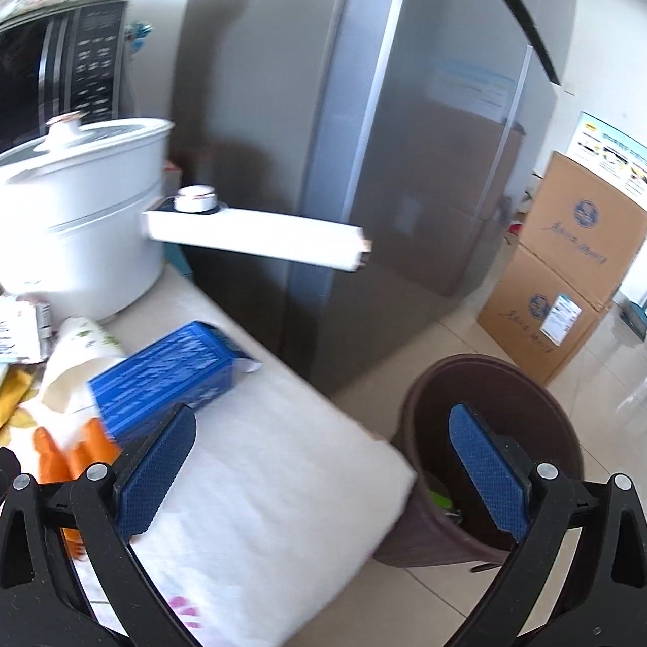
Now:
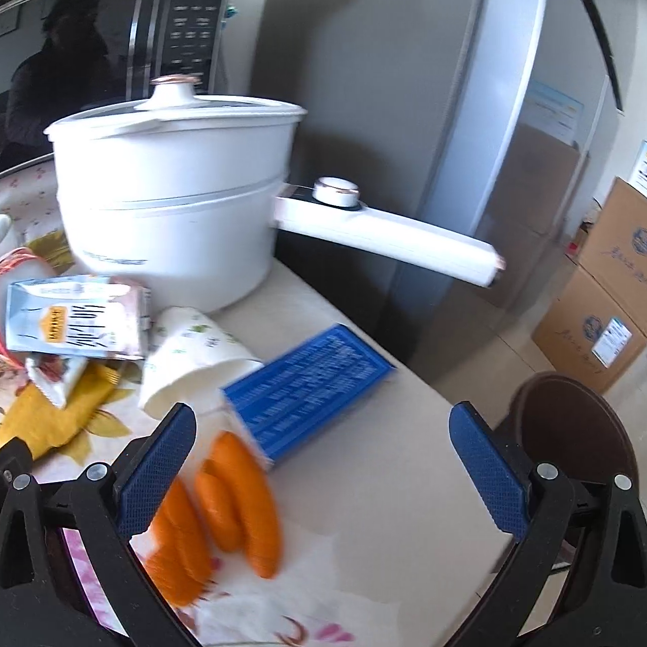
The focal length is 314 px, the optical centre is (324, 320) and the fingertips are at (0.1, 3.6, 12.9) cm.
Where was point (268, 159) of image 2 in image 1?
[131, 178]
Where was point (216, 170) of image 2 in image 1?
[85, 197]
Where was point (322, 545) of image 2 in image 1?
[171, 521]
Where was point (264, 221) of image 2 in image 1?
[136, 234]
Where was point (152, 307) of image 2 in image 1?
[52, 319]
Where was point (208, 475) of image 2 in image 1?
[80, 453]
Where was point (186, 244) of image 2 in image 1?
[72, 262]
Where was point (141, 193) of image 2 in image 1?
[34, 225]
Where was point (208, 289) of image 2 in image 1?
[98, 298]
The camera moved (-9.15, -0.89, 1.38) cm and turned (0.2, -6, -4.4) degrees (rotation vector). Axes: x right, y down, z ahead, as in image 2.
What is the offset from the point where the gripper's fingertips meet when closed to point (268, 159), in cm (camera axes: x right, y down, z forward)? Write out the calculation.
Match in image 1: (131, 178)
Lens distortion: too large to triangulate
Depth ≈ 21.3 cm
Right of the camera ≈ -4.3 cm
Down from the camera ≈ -12.2 cm
Offset = (right, down, depth) − fingertips = (-4.3, -12.2, 21.3) − (0.1, 3.6, 12.9) = (-4.4, -15.8, 8.4) cm
Between the fingers? no
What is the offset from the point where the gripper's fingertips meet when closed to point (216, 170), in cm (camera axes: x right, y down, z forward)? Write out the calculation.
Match in image 1: (85, 197)
Lens distortion: too large to triangulate
Depth ≈ 18.1 cm
Right of the camera ≈ -7.1 cm
Down from the camera ≈ -9.9 cm
Offset = (right, down, depth) − fingertips = (-7.1, -9.9, 18.1) − (0.1, 3.6, 12.9) = (-7.2, -13.5, 5.2) cm
Between the fingers? no
